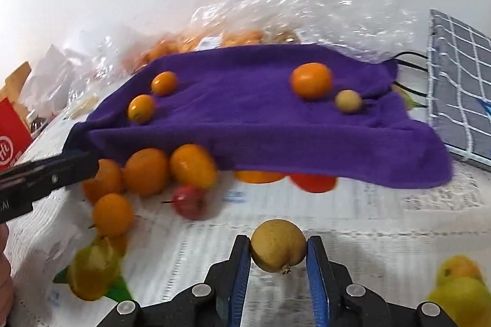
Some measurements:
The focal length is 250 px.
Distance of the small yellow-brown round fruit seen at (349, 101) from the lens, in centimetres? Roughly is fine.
22 cm.
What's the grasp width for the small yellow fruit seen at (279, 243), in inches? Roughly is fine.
Around 1 in, I'd say.
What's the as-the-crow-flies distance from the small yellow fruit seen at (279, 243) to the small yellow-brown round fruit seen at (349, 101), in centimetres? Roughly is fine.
It comes to 17 cm.
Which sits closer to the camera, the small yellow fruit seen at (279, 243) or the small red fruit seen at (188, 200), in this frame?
The small yellow fruit is closer to the camera.
